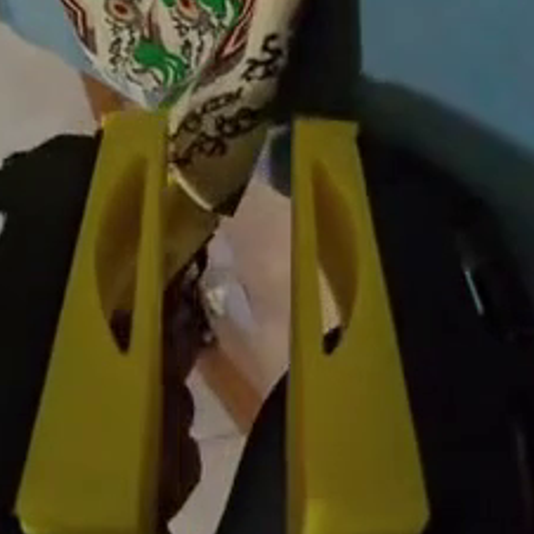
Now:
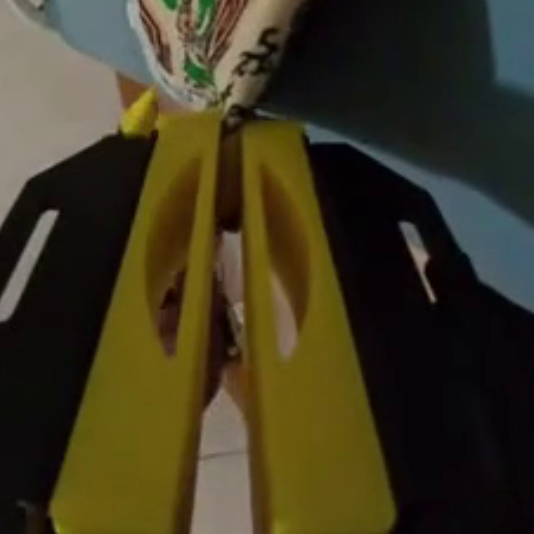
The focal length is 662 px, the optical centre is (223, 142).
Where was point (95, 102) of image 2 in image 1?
[60, 94]
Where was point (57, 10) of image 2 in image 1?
[5, 1]
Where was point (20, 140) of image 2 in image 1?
out of view
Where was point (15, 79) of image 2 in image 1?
out of view
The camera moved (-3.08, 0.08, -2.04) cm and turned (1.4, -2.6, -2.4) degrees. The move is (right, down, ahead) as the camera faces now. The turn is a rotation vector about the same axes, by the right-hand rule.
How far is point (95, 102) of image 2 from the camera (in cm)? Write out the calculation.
Match in image 1: (60, 94)
Lens distortion: small
Corrected for the turn = (60, 94) rotated by (-1.4, 2.6, 2.4) degrees = (94, 105)
Parallax in y = 105 - 102 = 3 px, too small to triangulate
Depth ~ 431.4 cm
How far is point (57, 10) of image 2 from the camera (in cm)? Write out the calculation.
Match in image 1: (5, 1)
Lens distortion: too large to triangulate
Depth ~ 145.2 cm
